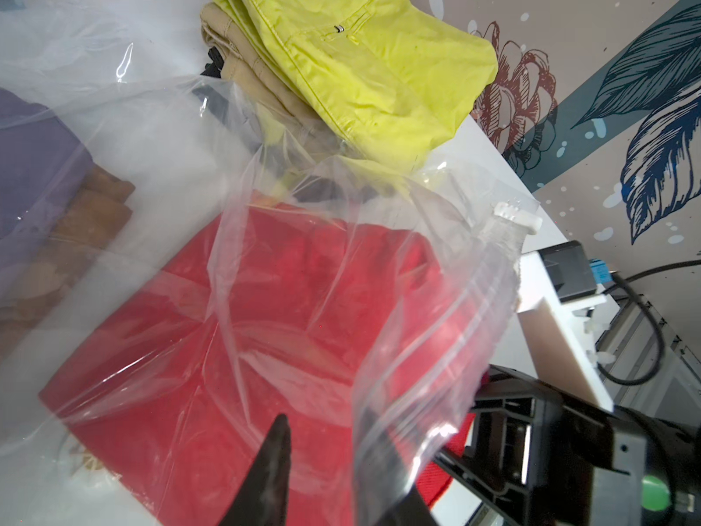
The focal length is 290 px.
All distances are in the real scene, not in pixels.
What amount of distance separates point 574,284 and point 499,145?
474 millimetres

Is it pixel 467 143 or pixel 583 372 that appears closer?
pixel 583 372

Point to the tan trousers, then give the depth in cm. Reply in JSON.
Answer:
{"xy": [251, 77], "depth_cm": 31.2}

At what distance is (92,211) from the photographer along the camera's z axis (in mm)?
246

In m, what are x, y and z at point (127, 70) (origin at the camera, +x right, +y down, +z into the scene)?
(-0.271, -0.219, 0.330)

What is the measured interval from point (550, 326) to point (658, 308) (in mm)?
491

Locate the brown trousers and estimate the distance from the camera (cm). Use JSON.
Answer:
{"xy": [87, 214], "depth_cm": 24.3}

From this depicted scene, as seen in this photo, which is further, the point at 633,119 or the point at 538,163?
the point at 538,163

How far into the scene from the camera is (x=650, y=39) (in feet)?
1.274

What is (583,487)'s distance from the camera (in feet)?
0.476

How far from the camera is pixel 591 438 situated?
14.9 centimetres

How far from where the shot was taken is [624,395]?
425mm

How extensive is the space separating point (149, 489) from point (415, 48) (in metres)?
0.463

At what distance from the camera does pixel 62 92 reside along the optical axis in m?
0.294

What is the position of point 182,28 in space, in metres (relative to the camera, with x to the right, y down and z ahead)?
(-0.231, -0.302, 0.379)

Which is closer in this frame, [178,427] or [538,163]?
[178,427]

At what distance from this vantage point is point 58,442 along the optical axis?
193 mm

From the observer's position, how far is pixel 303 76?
0.268m

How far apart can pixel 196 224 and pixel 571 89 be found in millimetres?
552
